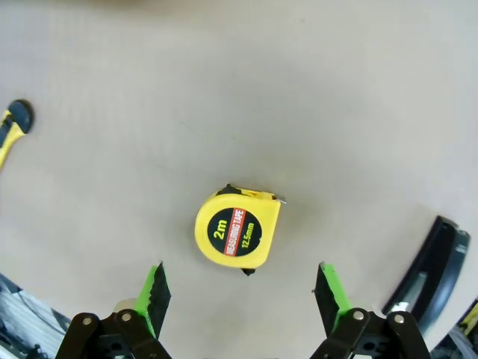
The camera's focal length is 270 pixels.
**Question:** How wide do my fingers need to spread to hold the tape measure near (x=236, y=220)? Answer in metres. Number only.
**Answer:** 0.055

